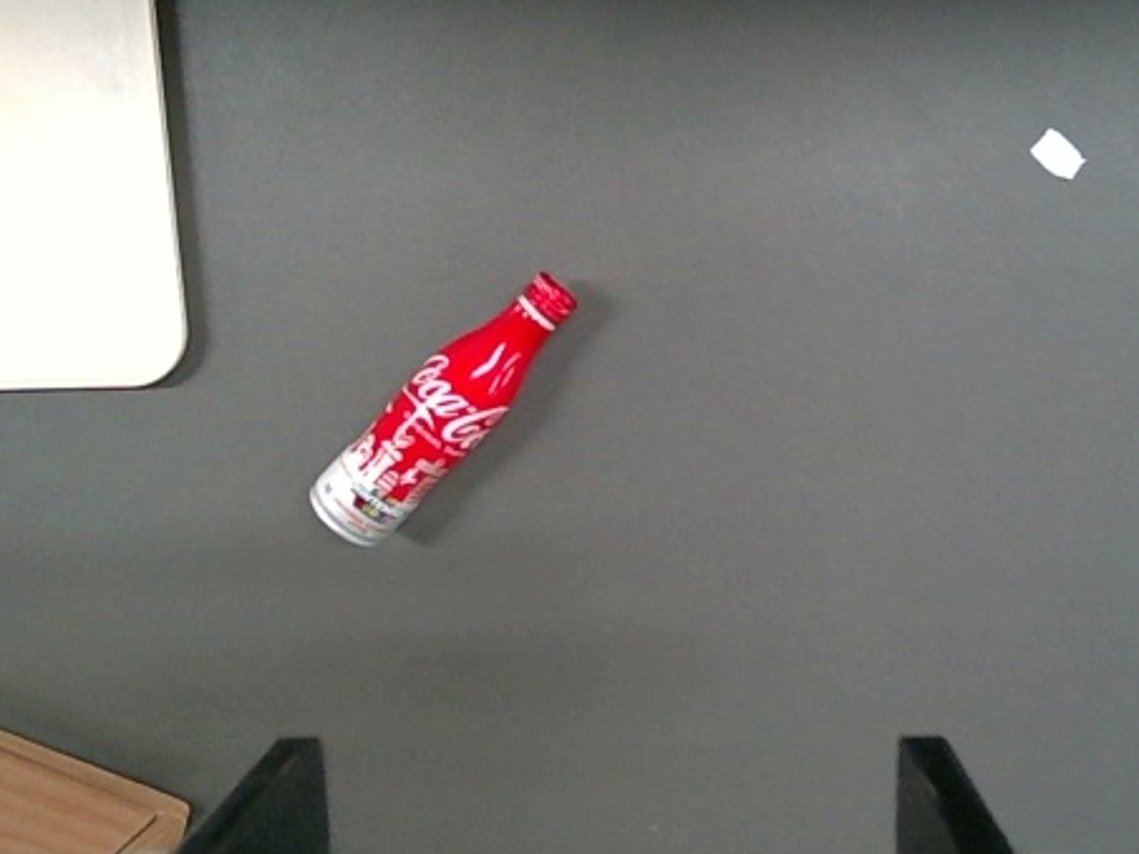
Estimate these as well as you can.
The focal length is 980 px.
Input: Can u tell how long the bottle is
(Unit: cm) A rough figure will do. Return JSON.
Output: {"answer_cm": 18}
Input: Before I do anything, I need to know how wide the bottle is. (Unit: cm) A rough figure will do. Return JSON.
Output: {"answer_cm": 5}
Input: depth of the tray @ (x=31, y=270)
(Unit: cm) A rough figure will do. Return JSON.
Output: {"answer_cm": 58}
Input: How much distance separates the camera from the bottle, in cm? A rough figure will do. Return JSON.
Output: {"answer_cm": 51}
